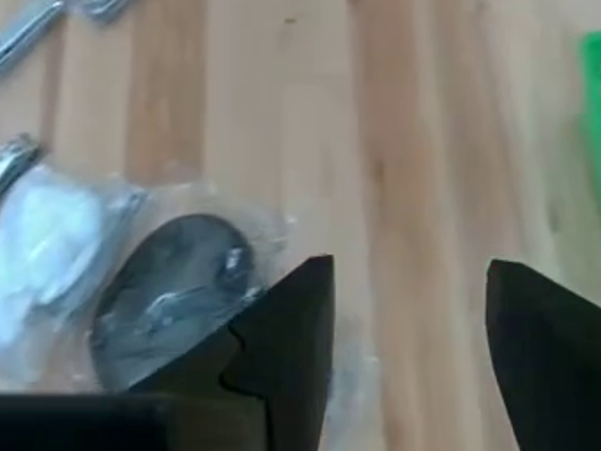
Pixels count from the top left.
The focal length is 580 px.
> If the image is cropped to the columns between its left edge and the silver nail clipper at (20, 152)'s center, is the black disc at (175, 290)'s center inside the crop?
no
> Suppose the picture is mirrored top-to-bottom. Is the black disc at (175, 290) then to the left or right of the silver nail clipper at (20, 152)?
right
